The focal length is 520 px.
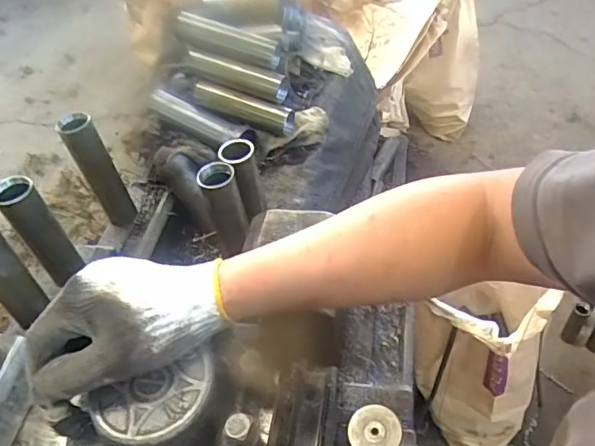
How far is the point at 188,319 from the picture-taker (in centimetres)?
34.1

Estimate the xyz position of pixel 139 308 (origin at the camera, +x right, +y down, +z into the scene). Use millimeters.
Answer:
(-100, 54, 332)

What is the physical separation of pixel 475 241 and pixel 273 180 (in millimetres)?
486

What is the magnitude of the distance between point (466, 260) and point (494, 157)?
6.227ft

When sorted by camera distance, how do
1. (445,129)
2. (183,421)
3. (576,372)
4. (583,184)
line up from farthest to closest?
(445,129), (576,372), (183,421), (583,184)

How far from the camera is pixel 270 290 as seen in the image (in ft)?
1.17

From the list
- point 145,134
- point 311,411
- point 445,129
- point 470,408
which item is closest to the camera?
point 311,411

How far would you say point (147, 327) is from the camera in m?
0.33

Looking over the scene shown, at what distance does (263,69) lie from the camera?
80.0cm

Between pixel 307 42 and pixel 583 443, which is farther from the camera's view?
pixel 307 42

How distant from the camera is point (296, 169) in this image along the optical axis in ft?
2.64

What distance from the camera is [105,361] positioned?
32.1cm

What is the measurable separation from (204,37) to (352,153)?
309 mm

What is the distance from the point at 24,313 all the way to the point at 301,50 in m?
0.60

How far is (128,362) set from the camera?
1.066ft

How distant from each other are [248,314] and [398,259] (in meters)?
0.11

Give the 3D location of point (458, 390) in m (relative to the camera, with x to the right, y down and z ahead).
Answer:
(0.377, 0.393, 1.192)

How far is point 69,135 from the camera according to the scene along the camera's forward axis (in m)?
0.67

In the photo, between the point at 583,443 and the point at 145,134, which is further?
the point at 145,134

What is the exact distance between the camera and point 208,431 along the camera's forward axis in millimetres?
339

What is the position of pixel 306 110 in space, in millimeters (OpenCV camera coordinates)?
(14, -179, 825)

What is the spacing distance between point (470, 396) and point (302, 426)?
0.84 m

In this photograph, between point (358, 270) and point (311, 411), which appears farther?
point (311, 411)
